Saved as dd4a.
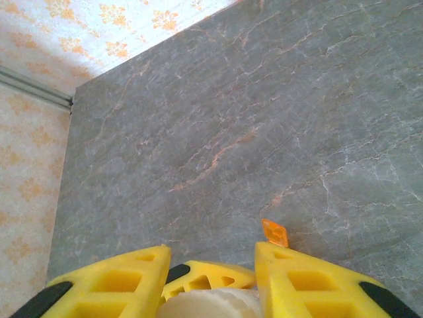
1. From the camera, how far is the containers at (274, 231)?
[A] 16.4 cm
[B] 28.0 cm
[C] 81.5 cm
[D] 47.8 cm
B
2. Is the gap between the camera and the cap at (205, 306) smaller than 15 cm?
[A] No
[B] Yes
B
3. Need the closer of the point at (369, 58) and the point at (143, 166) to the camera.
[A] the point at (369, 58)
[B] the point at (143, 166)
A
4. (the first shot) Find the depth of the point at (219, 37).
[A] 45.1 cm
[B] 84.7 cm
A
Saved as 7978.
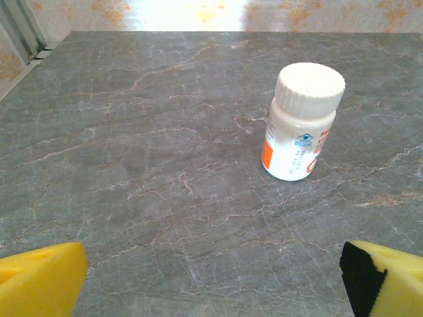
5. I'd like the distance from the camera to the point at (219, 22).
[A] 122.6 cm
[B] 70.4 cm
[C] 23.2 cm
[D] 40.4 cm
D
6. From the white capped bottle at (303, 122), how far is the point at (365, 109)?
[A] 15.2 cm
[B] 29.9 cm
A
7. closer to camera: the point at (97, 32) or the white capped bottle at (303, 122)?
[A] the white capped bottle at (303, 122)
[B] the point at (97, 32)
A
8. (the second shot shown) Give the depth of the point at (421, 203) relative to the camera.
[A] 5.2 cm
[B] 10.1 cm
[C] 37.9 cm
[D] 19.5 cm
D
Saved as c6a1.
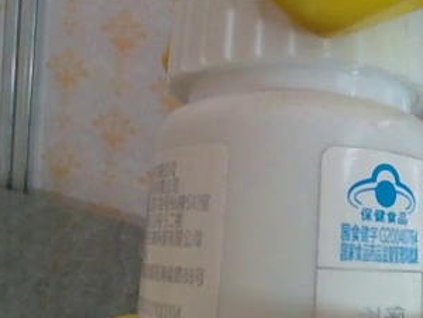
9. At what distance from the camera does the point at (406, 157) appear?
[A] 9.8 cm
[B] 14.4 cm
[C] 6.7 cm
C
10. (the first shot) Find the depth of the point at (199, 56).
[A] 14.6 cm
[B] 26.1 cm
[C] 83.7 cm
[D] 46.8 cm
D
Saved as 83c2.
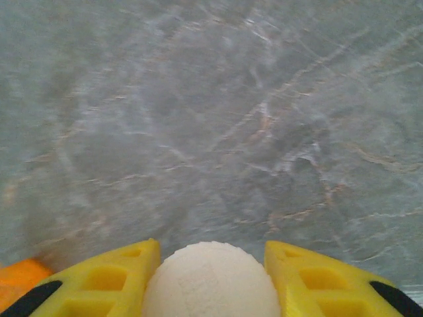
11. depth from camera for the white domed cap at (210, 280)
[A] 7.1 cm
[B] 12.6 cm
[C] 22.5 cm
A
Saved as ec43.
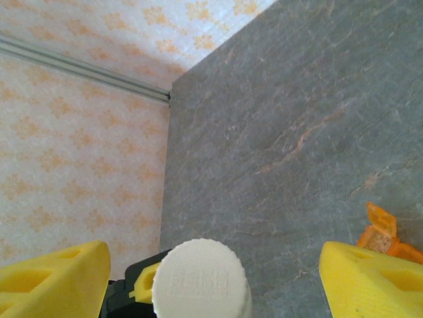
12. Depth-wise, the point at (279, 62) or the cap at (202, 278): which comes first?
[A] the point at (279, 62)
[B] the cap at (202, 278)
B
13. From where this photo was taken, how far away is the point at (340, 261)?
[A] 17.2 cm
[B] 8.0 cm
B
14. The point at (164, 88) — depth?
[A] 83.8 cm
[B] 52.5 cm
A
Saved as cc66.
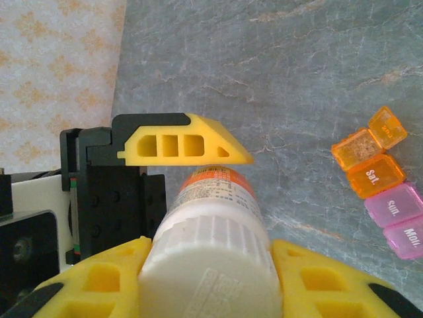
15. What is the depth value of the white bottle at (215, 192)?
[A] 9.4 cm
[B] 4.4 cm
A
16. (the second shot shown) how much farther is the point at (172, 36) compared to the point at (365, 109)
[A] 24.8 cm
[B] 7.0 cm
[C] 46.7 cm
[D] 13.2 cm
D
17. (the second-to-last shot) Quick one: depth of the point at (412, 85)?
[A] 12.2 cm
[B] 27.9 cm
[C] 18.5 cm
B
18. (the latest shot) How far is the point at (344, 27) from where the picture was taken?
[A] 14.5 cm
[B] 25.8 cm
B
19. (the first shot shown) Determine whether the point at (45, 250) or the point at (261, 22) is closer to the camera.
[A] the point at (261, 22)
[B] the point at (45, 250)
A
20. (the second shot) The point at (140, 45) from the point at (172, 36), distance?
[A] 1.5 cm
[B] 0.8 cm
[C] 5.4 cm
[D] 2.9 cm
C
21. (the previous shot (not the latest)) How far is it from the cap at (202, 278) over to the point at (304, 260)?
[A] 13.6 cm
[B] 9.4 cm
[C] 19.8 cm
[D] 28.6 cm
D
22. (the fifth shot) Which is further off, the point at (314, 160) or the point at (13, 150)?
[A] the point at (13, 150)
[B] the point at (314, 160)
A
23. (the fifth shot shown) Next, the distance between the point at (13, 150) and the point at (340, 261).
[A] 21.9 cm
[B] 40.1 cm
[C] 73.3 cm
C
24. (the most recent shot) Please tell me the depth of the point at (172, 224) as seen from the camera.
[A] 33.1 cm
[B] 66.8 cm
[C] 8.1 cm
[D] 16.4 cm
C
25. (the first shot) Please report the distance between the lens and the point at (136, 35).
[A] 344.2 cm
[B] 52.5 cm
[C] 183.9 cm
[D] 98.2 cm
B
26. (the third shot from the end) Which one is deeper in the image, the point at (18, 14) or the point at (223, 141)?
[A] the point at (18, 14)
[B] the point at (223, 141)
A
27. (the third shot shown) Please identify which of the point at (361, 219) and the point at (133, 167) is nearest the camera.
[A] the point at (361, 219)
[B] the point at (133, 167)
A
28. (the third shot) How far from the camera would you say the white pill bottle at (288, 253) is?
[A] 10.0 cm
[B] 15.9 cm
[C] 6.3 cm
C
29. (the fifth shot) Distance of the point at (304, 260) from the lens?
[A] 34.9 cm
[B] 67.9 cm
A
